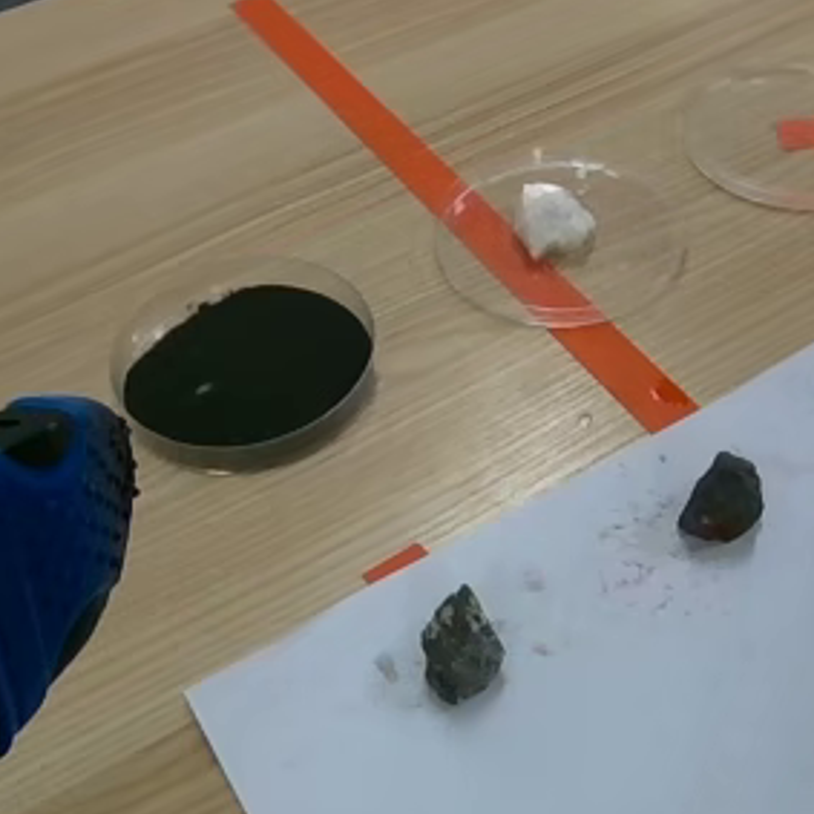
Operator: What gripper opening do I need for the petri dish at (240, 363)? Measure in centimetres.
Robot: 9.2 centimetres
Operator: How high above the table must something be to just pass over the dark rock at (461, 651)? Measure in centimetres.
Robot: 2.2 centimetres
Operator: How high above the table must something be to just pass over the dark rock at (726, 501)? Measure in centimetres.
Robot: 2.0 centimetres
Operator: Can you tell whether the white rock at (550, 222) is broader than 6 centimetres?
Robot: nope
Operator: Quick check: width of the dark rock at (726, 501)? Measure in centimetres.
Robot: 2.2 centimetres
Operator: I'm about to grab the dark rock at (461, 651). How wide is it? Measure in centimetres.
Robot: 2.3 centimetres
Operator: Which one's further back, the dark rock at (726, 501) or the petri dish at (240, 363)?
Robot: the petri dish
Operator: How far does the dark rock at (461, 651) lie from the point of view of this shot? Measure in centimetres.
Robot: 29.4 centimetres
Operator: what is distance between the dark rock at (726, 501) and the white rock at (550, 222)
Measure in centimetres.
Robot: 13.6 centimetres
